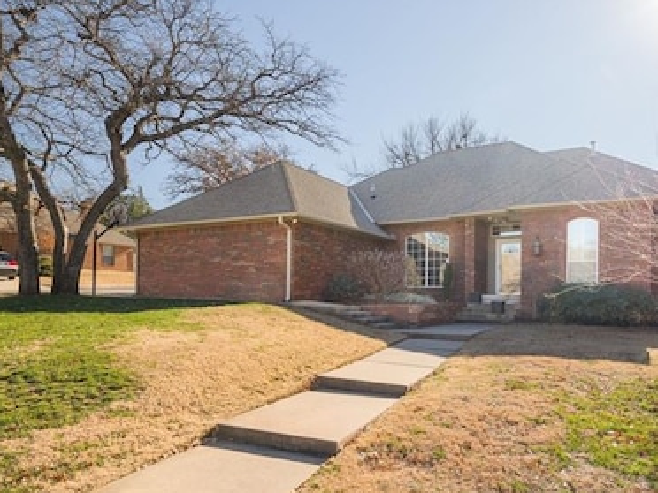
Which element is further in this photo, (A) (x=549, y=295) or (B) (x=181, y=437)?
(A) (x=549, y=295)

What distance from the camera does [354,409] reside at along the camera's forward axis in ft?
17.8

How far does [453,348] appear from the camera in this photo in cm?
857

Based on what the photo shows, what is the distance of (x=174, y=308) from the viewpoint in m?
11.5

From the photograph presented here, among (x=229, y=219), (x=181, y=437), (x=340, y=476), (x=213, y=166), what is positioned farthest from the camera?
(x=213, y=166)

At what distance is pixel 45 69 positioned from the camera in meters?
13.5

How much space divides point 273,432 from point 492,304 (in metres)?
10.3

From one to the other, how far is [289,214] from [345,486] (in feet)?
32.8

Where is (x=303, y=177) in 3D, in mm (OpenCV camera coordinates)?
(-712, -2267, 16318)

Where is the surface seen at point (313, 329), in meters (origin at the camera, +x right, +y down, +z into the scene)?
(-0.25, 1.80, 9.71)

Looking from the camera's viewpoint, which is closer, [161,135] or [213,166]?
[161,135]

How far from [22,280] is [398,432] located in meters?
14.0

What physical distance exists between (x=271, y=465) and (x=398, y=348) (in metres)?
5.08

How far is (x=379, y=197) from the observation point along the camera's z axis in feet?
60.3

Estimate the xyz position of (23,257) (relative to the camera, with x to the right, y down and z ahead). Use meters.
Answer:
(-8.62, 0.45, 14.95)

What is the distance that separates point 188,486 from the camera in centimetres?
390

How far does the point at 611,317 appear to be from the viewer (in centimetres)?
1036

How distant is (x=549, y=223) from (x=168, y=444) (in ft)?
38.3

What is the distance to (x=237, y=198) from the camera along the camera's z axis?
15295mm

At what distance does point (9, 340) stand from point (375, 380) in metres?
5.77

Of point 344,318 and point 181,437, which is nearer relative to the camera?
point 181,437

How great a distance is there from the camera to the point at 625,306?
1019cm

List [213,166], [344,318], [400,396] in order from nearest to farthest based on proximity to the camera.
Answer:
1. [400,396]
2. [344,318]
3. [213,166]
